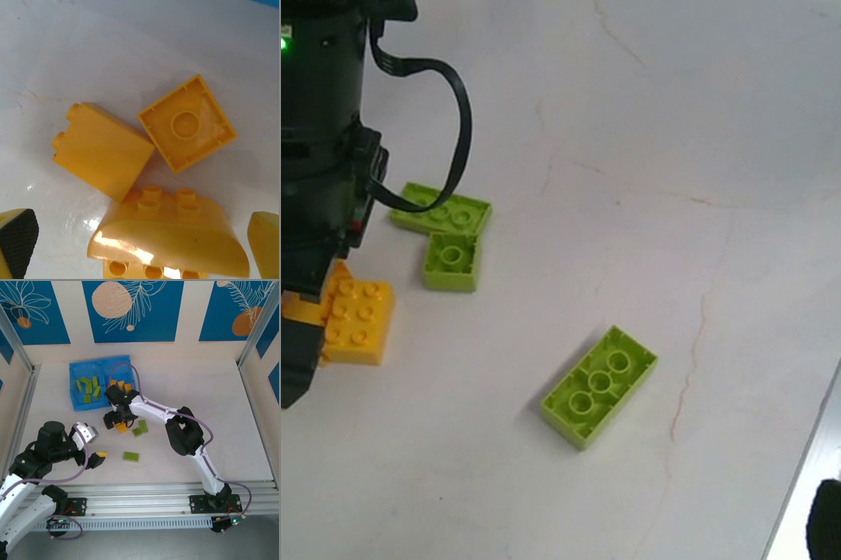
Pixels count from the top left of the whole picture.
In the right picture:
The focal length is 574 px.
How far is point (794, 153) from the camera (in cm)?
41.6
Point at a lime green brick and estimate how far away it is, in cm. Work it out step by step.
Pixel: (600, 384)
Edge pixels: (557, 432), (635, 339)
Span in pixels = √((635 − 557)² + (432 − 339)²) = 121 px
Physical span ≈ 6.7 cm
Depth = focal length × physical span ÷ span in pixels = 574 × 6.7 ÷ 121 = 31.8 cm
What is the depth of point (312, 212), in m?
0.231
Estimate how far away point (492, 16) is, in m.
0.512
